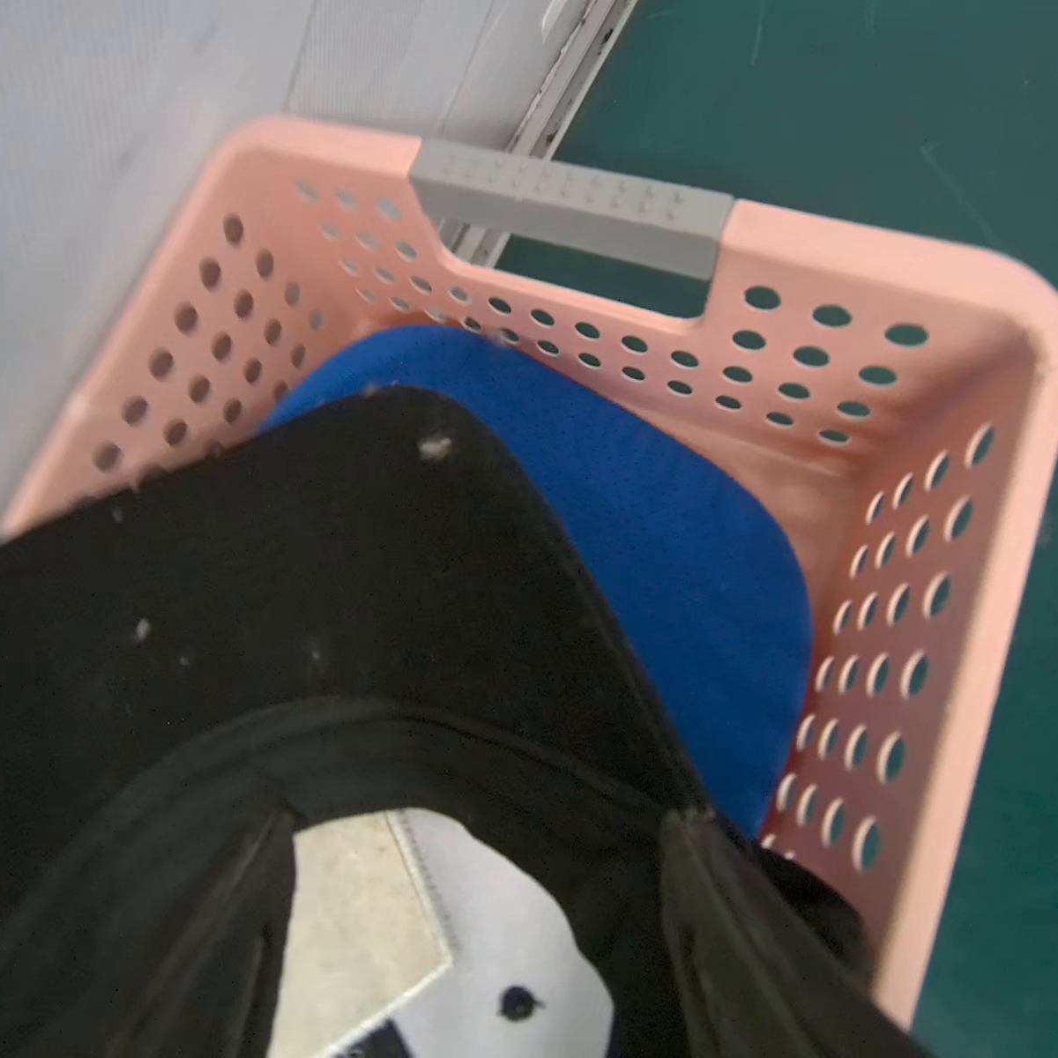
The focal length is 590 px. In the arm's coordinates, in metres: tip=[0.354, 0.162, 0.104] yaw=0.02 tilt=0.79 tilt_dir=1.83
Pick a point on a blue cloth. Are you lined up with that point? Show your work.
Blue cloth: at (689, 556)
Spot straight below the gripper: (551, 776)
Gap right in the picture ≈ 0.045 m
Gap up in the picture ≈ 0.059 m
Picture right, in the arm's axes = (cos(yaw), sin(yaw)) = (cos(0.02), sin(0.02)) = (1.000, 0.020)
Picture up, in the arm's axes = (-sin(yaw), cos(yaw)) = (-0.020, 1.000)
Move = gap right × picture right + gap up × picture up = 0.045 × (1.000, 0.020) + 0.059 × (-0.020, 1.000) = (0.044, 0.060) m
Goal = tip + move = (0.354, 0.162) + (0.044, 0.060) = (0.398, 0.222) m
Distance to move = √(0.044² + 0.060²) = 0.074 m
Lined up (within 0.02 m)? 0.074 ≥ 0.02, so no
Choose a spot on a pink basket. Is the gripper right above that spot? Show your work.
Pink basket: at (876, 398)
Spot straight below the gripper: (551, 776)
Gap right in the picture ≈ 0.090 m
Gap up in the picture ≈ 0.087 m
Picture right, in the arm's axes = (cos(yaw), sin(yaw)) = (cos(0.02), sin(0.02)) = (1.000, 0.020)
Picture up, in the arm's axes = (-sin(yaw), cos(yaw)) = (-0.020, 1.000)
Move = gap right × picture right + gap up × picture up = 0.090 × (1.000, 0.020) + 0.087 × (-0.020, 1.000) = (0.088, 0.089) m
Goal = tip + move = (0.354, 0.162) + (0.088, 0.089) = (0.442, 0.251) m
Distance to move = √(0.088² + 0.089²) = 0.125 m
Lined up (within 0.02 m)? 0.125 ≥ 0.02, so no
